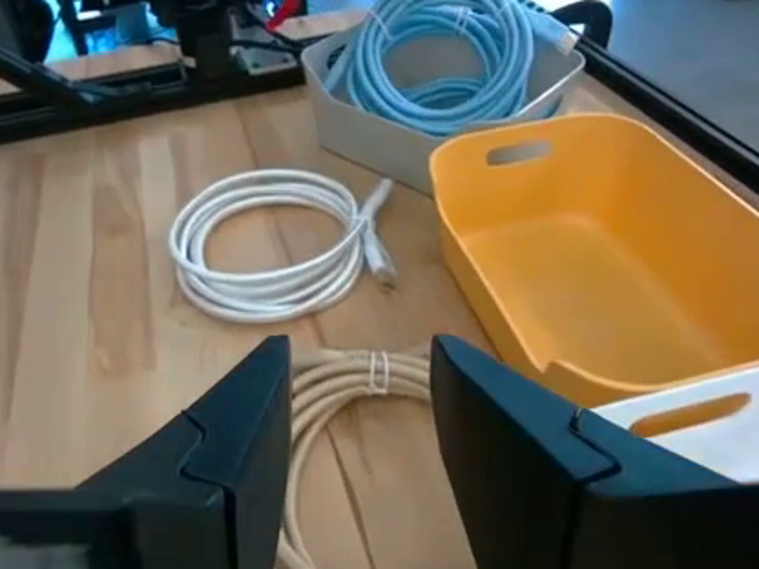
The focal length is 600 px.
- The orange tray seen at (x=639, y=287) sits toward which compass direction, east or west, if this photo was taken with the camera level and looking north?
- East.
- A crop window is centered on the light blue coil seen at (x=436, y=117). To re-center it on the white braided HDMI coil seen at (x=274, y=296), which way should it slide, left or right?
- Left.
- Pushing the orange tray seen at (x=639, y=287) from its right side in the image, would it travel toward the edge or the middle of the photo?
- The middle.
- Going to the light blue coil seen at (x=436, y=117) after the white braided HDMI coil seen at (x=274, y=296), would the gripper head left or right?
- Right.
